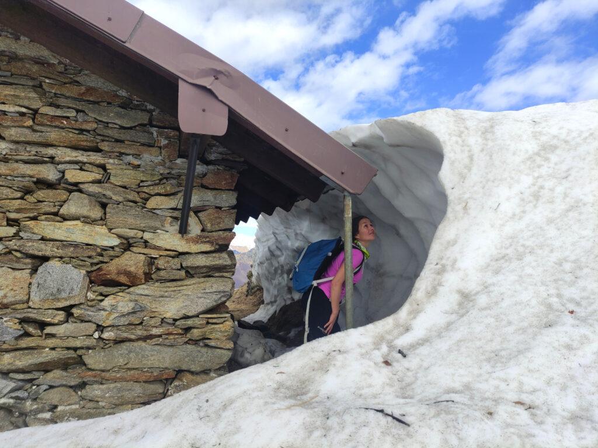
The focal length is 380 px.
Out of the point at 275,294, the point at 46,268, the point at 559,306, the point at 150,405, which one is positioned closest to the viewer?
the point at 559,306

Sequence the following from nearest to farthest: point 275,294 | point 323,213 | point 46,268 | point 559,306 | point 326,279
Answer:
point 559,306 → point 46,268 → point 326,279 → point 323,213 → point 275,294

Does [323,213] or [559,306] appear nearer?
[559,306]

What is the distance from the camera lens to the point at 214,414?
1855 mm

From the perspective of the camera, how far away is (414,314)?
234 cm

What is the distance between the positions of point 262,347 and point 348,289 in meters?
1.63

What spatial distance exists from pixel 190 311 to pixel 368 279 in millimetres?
2547

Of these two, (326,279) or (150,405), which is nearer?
(150,405)

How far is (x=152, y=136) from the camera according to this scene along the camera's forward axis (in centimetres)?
320

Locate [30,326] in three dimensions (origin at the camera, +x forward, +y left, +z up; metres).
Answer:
(2.88, 2.04, -0.78)

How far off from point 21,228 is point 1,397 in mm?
1258

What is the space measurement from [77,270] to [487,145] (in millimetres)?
3384

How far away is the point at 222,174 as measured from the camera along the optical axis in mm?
3354

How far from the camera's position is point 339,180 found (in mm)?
2816

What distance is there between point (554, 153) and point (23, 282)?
406cm

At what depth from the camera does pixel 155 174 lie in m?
3.19

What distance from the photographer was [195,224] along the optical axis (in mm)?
3244

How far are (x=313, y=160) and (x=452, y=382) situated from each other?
1.66 meters

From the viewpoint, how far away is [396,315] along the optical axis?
239cm

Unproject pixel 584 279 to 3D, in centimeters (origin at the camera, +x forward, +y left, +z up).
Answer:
(199, -151, -29)

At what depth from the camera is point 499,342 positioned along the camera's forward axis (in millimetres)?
1860

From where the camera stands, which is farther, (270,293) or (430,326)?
(270,293)

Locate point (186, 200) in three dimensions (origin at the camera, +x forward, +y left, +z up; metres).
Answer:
(2.98, 0.89, 0.19)
